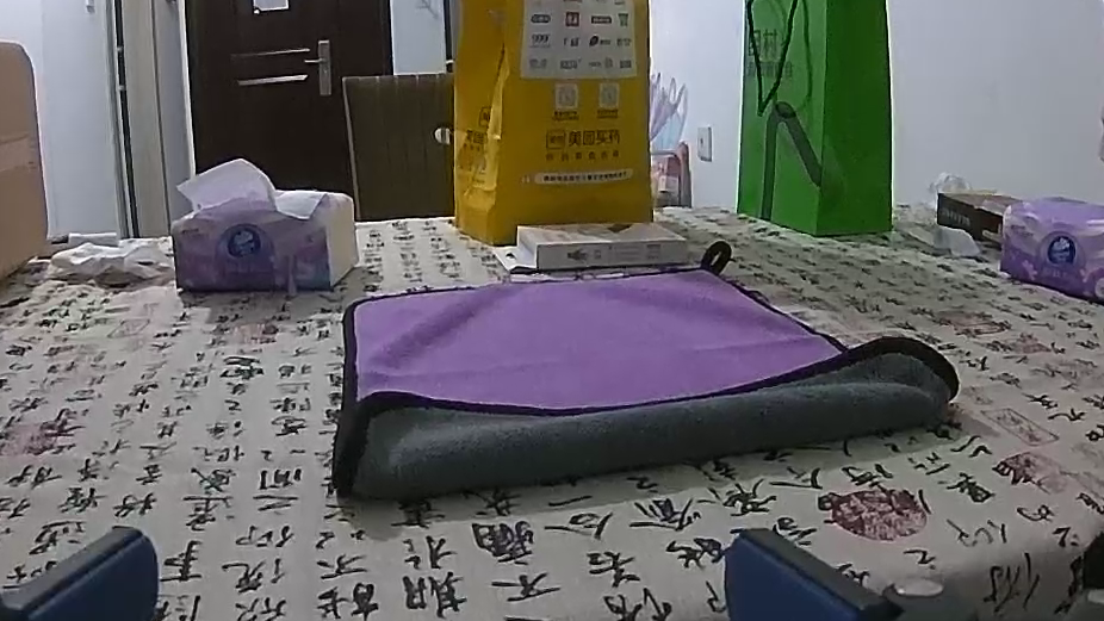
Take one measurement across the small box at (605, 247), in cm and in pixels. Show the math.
Physical size ~ 14.7 cm
Edges: (515, 250), (689, 245)
Size in the image = sqrt((689 - 515)**2 + (250 - 245)**2) = 174 px
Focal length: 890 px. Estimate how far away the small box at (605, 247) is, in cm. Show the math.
Depth = focal length * physical size / size in the image = 890 * 14.7 / 174 = 75.2 cm
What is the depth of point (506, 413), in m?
0.38
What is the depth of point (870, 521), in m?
0.30
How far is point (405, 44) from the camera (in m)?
4.82
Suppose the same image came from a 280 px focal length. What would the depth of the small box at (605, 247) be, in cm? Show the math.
Depth = focal length * physical size / size in the image = 280 * 14.7 / 174 = 23.7 cm
